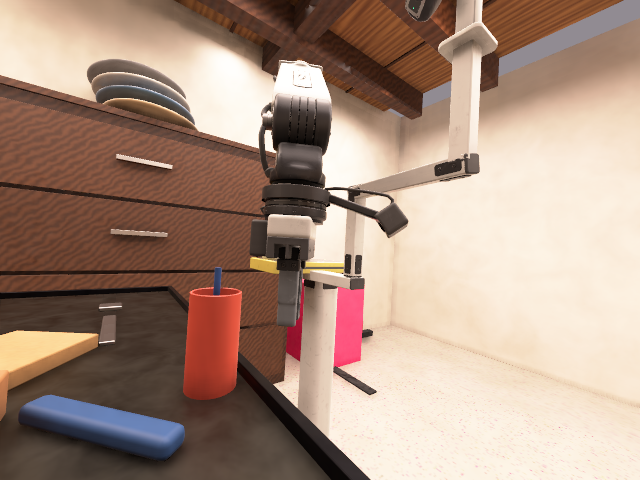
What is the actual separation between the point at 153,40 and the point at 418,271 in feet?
11.606

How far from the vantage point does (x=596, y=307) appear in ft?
7.217

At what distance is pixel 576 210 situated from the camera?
2.332 metres

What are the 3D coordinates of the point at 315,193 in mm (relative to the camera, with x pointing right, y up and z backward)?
(-4, 43, -246)

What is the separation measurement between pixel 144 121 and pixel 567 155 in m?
3.326

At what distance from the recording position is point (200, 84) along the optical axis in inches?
89.07

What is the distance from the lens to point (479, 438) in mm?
1558

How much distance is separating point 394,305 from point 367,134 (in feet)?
7.729

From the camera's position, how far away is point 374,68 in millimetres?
2683

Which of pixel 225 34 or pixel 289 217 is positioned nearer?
pixel 289 217

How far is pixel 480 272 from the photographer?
9.567 ft

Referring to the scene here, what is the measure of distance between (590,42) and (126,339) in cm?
378.2

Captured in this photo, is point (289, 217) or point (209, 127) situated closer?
point (289, 217)

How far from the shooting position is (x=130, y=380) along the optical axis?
374mm

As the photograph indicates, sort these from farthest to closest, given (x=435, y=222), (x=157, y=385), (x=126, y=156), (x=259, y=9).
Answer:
(x=435, y=222)
(x=259, y=9)
(x=126, y=156)
(x=157, y=385)

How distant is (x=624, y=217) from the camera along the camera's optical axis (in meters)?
2.107

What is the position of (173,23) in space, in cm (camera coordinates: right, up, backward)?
(-116.8, 172.5, -213.5)

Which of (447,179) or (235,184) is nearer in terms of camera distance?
(447,179)

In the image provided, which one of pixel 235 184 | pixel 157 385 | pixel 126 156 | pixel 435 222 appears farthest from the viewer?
pixel 435 222

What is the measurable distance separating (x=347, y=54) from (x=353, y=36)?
14.0 centimetres

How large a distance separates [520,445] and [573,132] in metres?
2.543

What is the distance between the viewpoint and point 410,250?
11.910 feet

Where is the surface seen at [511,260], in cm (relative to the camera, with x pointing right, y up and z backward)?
(192.5, -20.6, -269.4)
